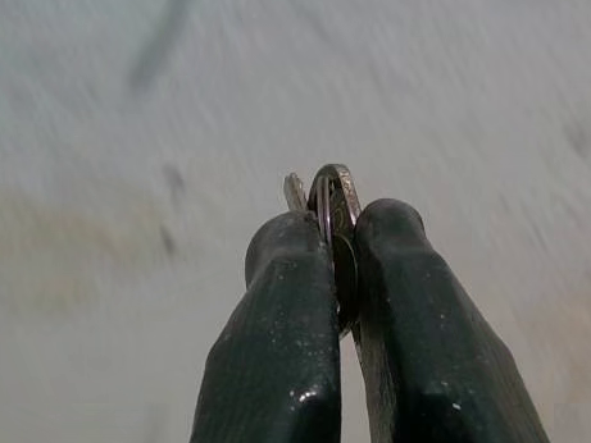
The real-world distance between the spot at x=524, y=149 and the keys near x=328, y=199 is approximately 7.1 cm.
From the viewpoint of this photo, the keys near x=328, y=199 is 11.9 cm away.
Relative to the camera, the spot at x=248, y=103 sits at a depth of 14.9 cm.
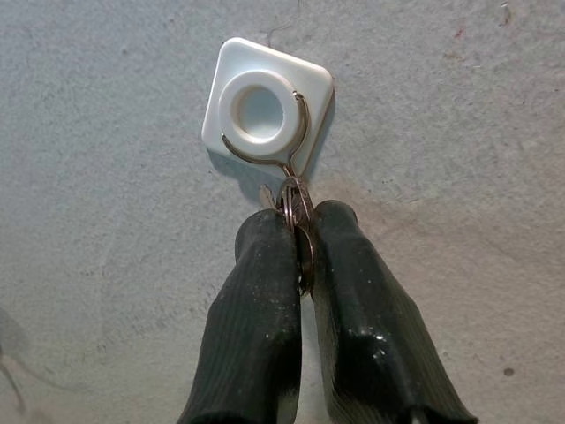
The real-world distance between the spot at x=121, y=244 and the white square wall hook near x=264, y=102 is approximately 10.2 cm.
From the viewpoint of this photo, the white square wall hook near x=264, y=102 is 12.0 cm away.
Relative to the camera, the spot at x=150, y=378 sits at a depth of 19.8 cm.
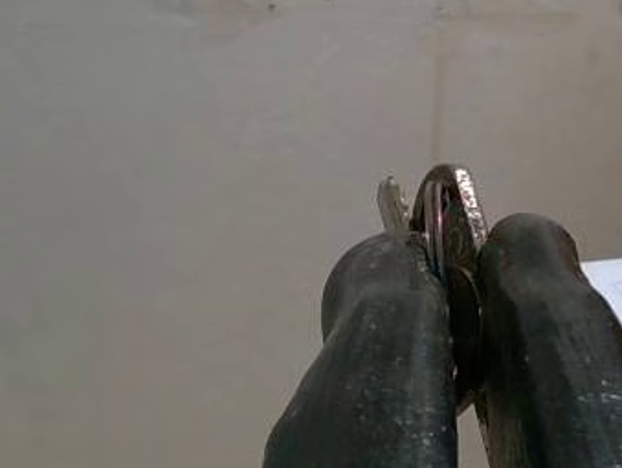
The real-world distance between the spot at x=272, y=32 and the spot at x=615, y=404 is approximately 75.4 cm.
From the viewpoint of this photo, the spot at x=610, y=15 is 82.1 cm away.
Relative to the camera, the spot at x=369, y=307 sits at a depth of 7.4 cm.
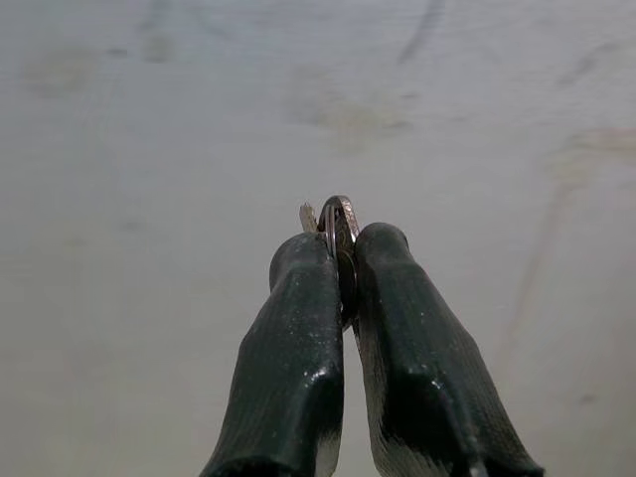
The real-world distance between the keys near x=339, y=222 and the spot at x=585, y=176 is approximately 38.7 cm.
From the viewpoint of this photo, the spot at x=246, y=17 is 34.8 cm away.
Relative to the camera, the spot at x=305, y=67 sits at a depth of 36.4 cm.
